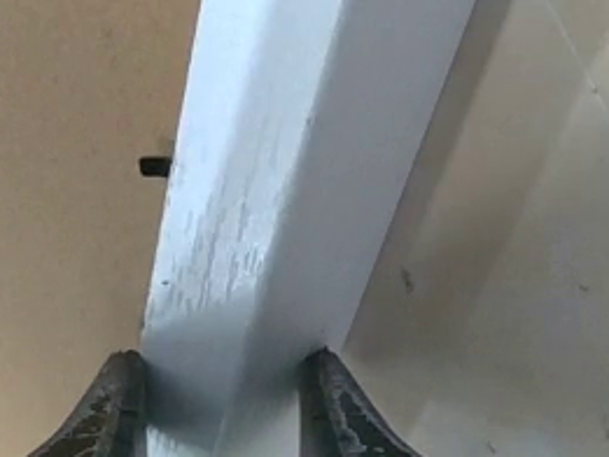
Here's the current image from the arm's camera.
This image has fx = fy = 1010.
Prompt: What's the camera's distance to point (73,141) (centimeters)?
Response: Estimated at 17.7 centimeters.

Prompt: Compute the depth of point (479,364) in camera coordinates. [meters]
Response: The camera is 0.135 meters from point (479,364).

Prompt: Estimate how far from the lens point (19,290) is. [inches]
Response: Somewhere near 8.2 inches.

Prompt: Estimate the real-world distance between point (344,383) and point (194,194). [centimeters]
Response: Looks like 3.0 centimeters.

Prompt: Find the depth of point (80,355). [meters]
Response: Maybe 0.202 meters.

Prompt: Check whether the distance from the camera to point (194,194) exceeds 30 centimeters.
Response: no

